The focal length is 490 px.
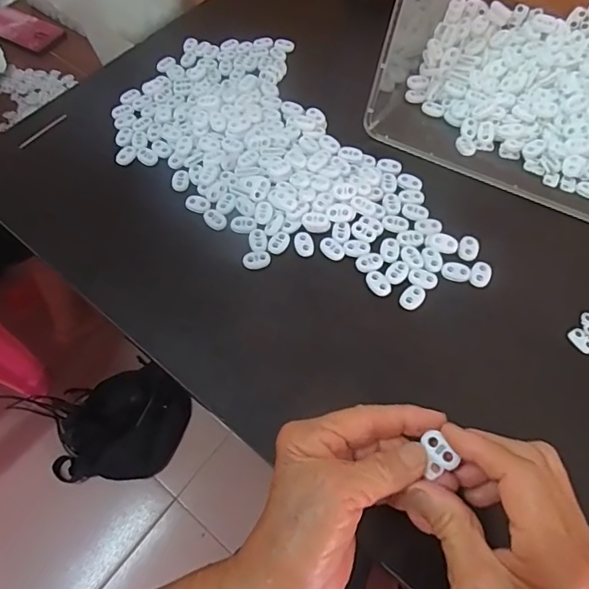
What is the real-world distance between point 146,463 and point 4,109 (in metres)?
0.750

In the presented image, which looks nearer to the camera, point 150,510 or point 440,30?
point 440,30

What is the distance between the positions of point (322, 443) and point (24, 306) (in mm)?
902

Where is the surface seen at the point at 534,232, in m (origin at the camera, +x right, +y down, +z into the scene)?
(0.209, -0.056, 0.442)

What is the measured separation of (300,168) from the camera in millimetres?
436

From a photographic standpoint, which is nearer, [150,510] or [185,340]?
[185,340]

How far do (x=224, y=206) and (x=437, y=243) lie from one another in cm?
18.4

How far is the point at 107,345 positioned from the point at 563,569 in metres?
1.160

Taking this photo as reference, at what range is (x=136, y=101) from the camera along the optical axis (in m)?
0.483

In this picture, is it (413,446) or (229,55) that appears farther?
(229,55)

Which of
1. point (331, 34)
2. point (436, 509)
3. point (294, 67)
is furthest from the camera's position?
point (331, 34)

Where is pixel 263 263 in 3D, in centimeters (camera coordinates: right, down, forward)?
(-2.7, -2.7, 40.6)

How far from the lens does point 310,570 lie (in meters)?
0.251

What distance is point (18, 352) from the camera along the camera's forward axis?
101.8 centimetres

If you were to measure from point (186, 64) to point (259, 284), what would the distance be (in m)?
0.283

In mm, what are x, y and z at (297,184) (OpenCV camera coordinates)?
(2, -98, 429)

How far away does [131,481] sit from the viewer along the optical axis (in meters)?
1.057

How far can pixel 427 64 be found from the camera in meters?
0.494

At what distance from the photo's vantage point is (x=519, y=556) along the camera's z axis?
9.32 inches

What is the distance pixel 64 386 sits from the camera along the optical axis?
1.170m

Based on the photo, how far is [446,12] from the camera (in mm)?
484

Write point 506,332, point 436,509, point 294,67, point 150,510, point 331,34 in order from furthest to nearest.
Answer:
point 150,510 → point 331,34 → point 294,67 → point 506,332 → point 436,509

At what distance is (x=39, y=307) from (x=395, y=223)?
862 mm
